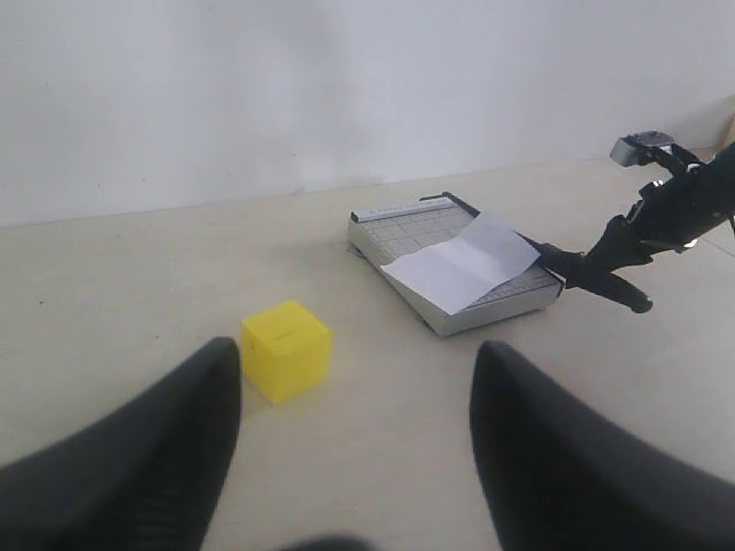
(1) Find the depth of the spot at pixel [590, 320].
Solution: around 68.3 cm
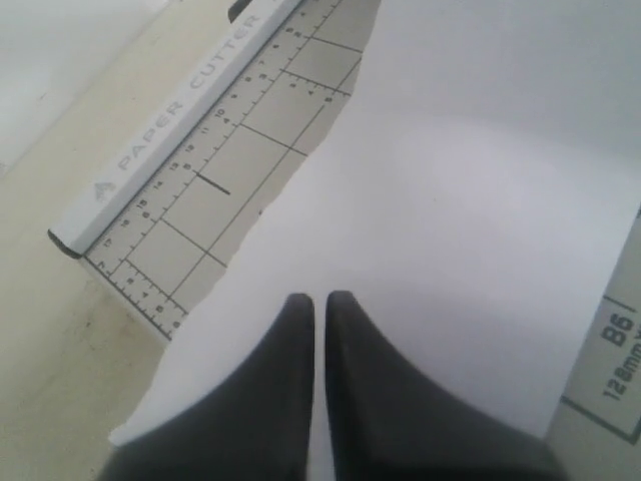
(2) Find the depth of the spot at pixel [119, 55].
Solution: around 33.5 cm
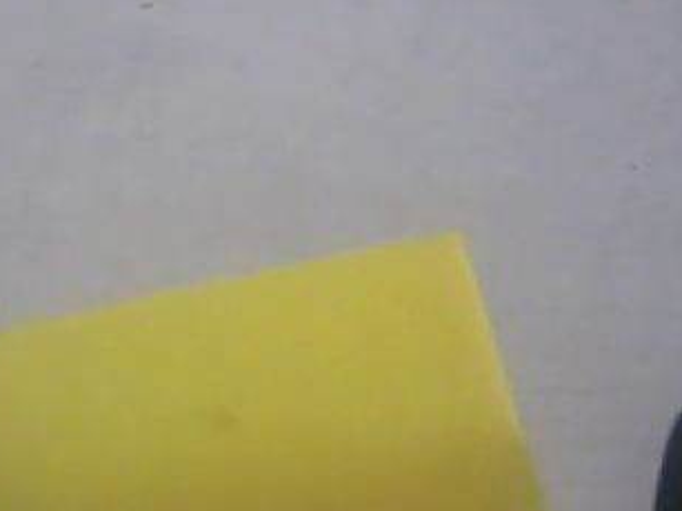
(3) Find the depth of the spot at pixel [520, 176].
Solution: around 19.7 cm
